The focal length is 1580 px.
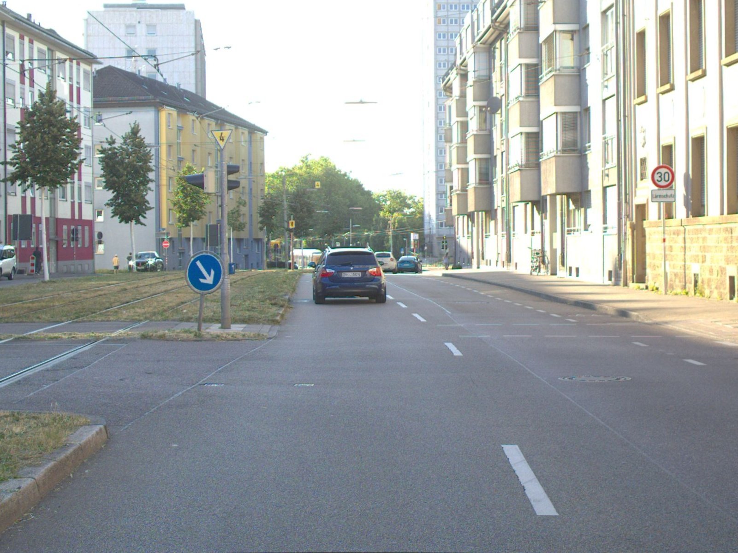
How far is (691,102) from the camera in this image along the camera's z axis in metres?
39.4

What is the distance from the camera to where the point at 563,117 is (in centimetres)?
5559

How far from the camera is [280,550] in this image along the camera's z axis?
25.6 ft

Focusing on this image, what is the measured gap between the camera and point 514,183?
254ft

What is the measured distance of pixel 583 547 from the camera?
792cm

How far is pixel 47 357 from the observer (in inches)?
791

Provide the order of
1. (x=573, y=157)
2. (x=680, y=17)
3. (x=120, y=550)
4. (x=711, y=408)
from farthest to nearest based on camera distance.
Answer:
(x=573, y=157) → (x=680, y=17) → (x=711, y=408) → (x=120, y=550)

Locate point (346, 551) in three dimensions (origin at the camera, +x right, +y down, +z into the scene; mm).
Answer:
(-111, 1350, 7815)

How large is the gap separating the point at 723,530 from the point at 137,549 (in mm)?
3132

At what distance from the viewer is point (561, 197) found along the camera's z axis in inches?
2419

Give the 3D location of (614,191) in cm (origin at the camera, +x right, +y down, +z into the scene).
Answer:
(773, -266, 4993)

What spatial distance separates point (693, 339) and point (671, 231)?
56.4 ft

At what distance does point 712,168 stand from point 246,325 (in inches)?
585

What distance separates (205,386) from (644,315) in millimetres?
17545

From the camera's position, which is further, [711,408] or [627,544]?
[711,408]

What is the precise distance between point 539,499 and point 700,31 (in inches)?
1208

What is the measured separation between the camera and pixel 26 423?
12151 mm

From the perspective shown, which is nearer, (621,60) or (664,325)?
(664,325)

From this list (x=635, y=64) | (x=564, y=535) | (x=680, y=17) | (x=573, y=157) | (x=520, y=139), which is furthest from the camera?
(x=520, y=139)

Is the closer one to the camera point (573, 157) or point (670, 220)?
point (670, 220)

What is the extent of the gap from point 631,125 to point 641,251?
377cm

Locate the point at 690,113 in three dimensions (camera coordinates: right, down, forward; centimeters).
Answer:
(801, -405, 3955)

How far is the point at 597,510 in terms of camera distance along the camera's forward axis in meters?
9.08
